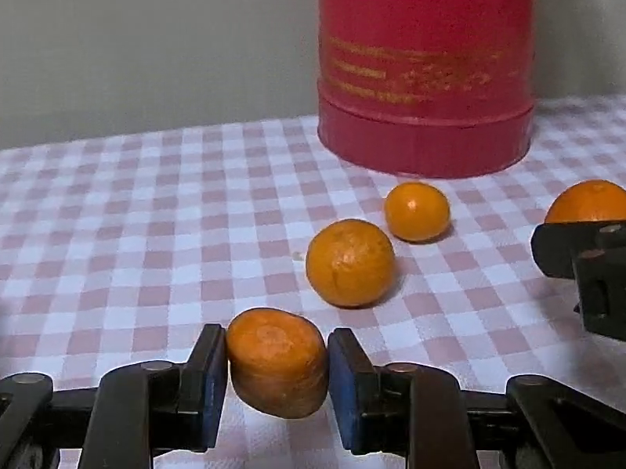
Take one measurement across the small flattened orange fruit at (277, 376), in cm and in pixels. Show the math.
True span ≈ 2.7 cm
Edge pixels: (277, 309), (277, 416)
Span in pixels = 416 − 309 = 107 px
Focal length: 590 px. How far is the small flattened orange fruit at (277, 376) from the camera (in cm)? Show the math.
Depth = focal length × true span / span in pixels = 590 × 2.7 / 107 = 14.9 cm
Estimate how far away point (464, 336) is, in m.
0.229
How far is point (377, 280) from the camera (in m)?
0.238
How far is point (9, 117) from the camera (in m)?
0.466
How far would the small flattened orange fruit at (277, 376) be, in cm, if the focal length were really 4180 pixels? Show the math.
Depth = focal length × true span / span in pixels = 4180 × 2.7 / 107 = 105.5 cm
